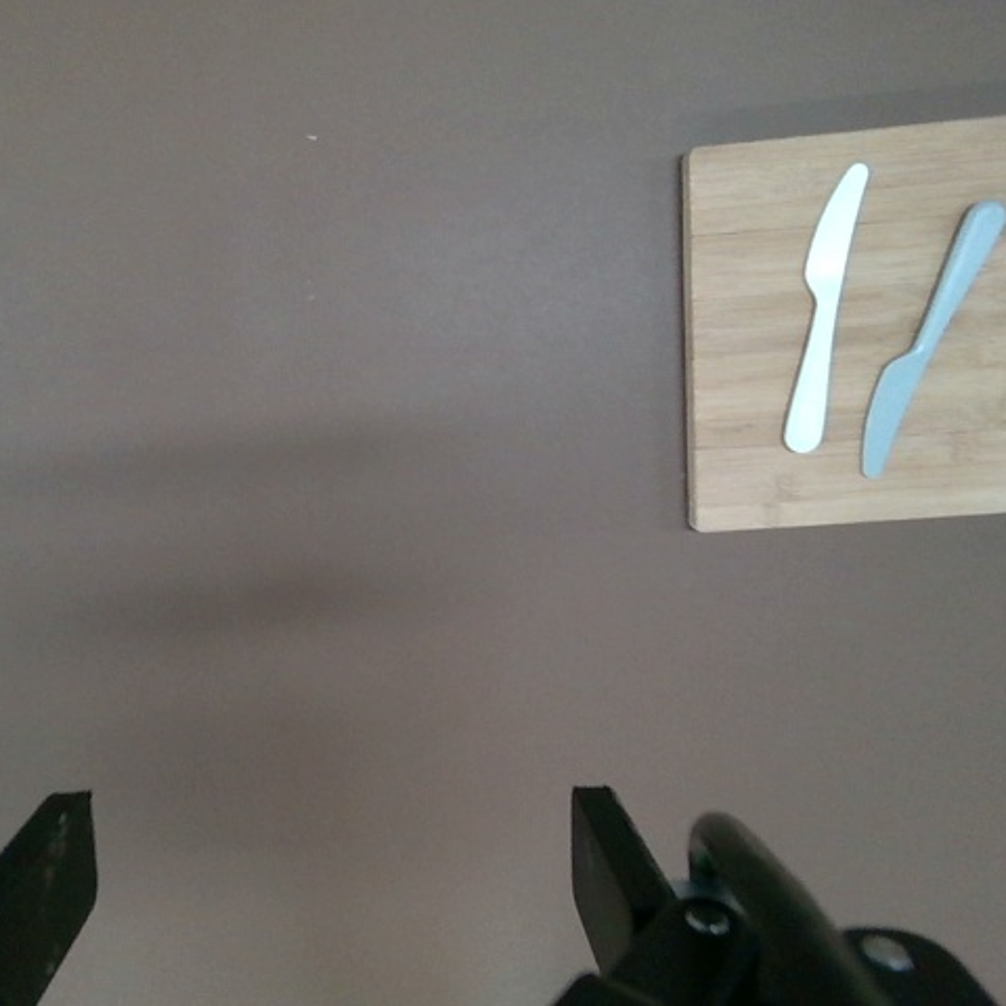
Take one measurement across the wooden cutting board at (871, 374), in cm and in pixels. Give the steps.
Actual size ≈ 23.9 cm
Edges: (866, 130), (874, 518)
Size in the image = √((874 - 866)² + (518 - 130)²) = 388 px
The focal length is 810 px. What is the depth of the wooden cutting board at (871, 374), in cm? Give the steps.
Distance from the camera = focal length · actual size / size in the image = 810 · 23.9 / 388 = 49.9 cm
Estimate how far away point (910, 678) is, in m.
0.551
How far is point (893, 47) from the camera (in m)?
0.481
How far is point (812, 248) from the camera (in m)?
0.495
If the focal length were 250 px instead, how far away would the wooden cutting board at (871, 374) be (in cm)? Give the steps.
Distance from the camera = focal length · actual size / size in the image = 250 · 23.9 / 388 = 15.4 cm
